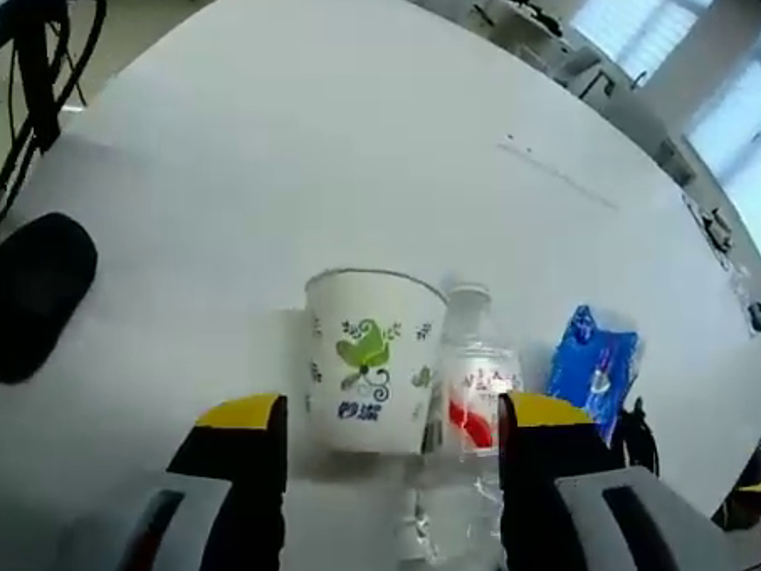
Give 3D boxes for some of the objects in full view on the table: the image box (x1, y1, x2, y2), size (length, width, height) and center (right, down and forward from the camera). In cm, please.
1. white paper cup: [306, 269, 445, 455]; [7.6, 6.0, 6.1]; [-1.2, 4.2, 16.5] cm

